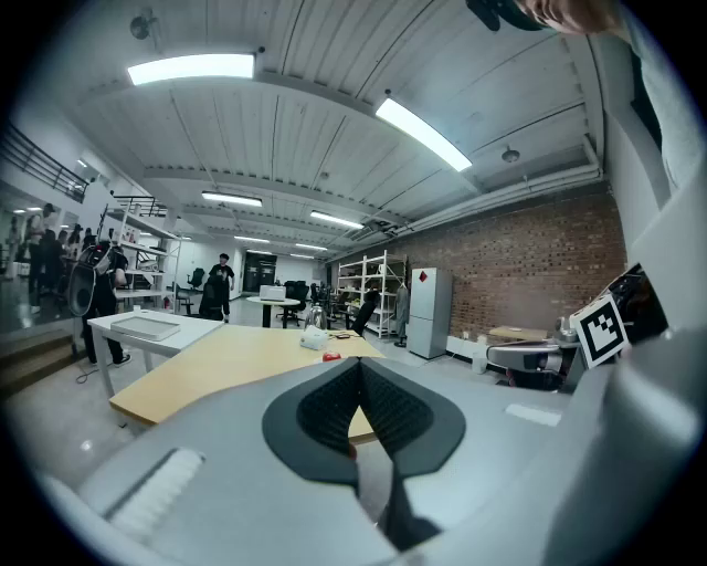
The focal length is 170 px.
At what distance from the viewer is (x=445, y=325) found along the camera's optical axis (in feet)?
8.705

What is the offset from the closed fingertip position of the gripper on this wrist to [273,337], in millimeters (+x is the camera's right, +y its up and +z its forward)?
(-528, -321, 843)

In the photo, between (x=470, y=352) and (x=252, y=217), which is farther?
(x=252, y=217)

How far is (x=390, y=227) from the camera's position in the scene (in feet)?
13.136

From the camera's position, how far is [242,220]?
3954 millimetres

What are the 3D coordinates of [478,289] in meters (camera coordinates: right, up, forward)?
(1.977, -0.176, 2.336)

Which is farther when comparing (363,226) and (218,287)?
(363,226)

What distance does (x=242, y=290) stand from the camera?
5.004 metres

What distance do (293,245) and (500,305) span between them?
5641 mm

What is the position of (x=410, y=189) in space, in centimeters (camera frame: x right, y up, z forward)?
(94.7, 155.3, 264.5)

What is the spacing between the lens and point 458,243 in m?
2.710

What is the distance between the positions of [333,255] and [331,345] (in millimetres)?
5154

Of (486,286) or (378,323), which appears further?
(378,323)

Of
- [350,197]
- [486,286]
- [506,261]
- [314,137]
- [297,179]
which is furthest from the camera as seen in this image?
[350,197]

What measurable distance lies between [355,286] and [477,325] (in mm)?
3728

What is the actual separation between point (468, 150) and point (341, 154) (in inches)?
65.12

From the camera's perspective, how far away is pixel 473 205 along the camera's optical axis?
2.145 metres

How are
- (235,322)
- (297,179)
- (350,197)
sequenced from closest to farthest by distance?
(297,179) → (350,197) → (235,322)

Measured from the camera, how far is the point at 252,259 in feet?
16.877

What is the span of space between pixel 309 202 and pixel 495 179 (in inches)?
135.19

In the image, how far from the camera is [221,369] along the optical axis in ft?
1.626

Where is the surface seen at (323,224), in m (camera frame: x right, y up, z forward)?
(-0.956, 1.544, 4.650)

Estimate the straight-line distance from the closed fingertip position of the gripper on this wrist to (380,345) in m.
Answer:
3.266

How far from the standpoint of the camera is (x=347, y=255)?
5.848 metres

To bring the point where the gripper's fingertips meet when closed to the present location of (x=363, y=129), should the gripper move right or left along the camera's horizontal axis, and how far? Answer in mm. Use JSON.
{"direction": "right", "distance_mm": 80}

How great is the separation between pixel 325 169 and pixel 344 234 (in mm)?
2665

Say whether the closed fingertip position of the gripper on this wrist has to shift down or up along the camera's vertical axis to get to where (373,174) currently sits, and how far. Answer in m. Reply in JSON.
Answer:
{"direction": "up", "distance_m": 1.675}
